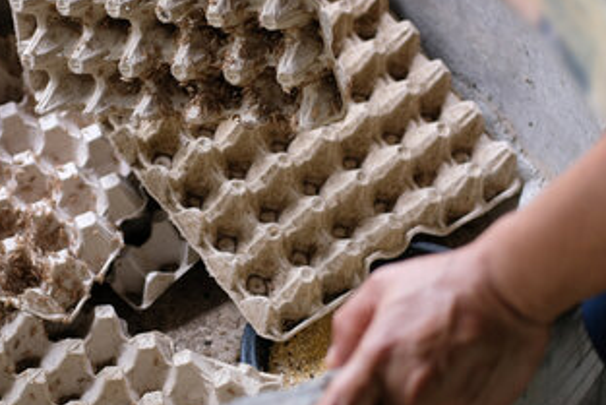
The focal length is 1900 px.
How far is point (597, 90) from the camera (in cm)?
168.9
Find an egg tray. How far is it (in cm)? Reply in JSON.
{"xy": [330, 171], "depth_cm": 173.4}
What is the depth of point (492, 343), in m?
1.181
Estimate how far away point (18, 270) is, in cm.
170.2
